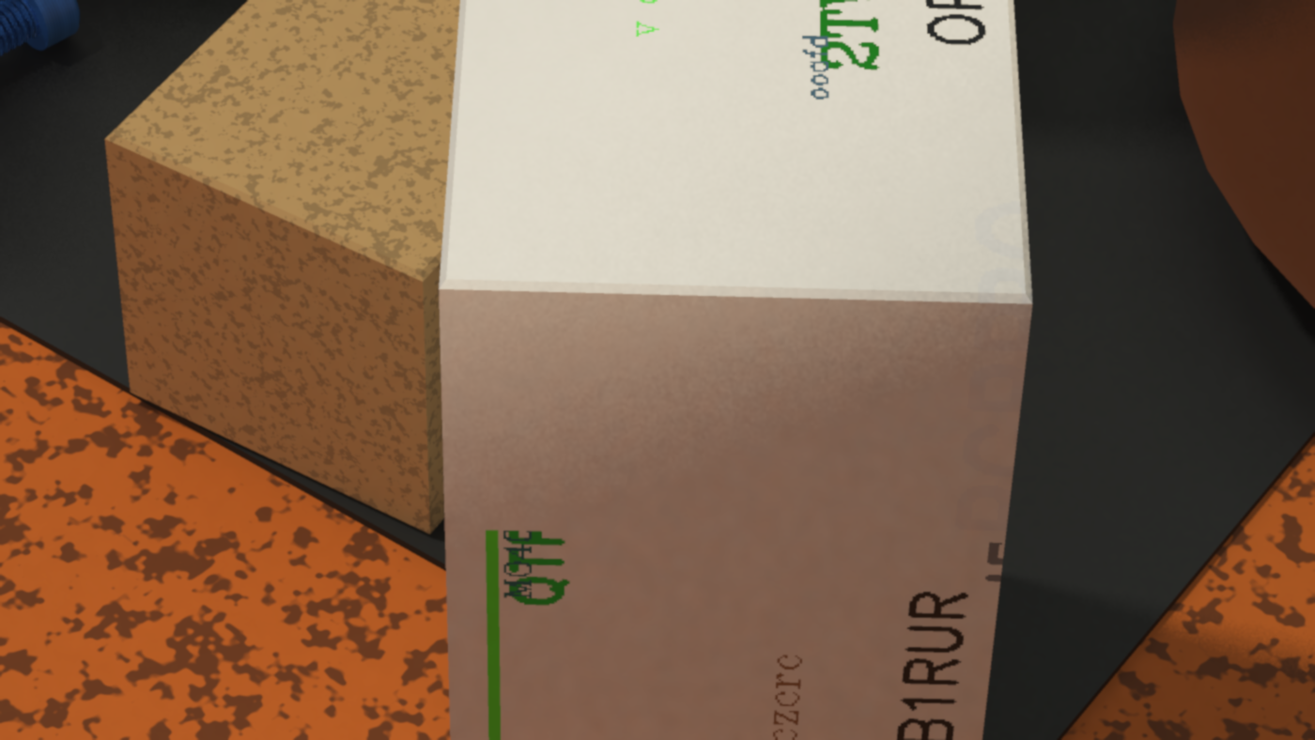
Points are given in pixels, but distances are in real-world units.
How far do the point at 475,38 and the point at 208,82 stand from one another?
10.9 centimetres

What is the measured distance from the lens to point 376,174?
59.4 centimetres

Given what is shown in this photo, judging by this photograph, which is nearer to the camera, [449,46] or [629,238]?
[629,238]

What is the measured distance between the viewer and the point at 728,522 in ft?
1.66

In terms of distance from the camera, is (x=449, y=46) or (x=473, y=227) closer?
(x=473, y=227)

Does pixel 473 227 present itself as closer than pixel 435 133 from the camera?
Yes

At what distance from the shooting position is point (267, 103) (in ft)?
1.98

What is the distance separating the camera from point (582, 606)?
51.6 cm

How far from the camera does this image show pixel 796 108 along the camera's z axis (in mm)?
498

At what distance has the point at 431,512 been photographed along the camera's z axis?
61.4 centimetres

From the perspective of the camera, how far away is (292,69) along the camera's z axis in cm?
60.8

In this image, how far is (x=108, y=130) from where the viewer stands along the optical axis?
2.219 feet

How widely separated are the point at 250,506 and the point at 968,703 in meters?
0.14

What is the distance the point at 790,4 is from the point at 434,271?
9.0 centimetres

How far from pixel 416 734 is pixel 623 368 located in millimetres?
123

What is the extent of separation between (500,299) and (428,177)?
117 mm

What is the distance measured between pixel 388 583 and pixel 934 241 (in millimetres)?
154

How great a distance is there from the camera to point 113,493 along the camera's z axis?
62.4 centimetres

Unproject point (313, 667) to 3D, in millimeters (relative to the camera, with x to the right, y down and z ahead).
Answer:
(-48, 42, 602)

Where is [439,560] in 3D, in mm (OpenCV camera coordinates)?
(-31, 27, 615)

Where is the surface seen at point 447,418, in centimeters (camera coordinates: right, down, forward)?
(-2.4, 0.6, 49.3)

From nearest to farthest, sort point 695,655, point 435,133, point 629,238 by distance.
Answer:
1. point 629,238
2. point 695,655
3. point 435,133

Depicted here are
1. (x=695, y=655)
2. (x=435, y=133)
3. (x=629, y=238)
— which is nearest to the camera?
(x=629, y=238)
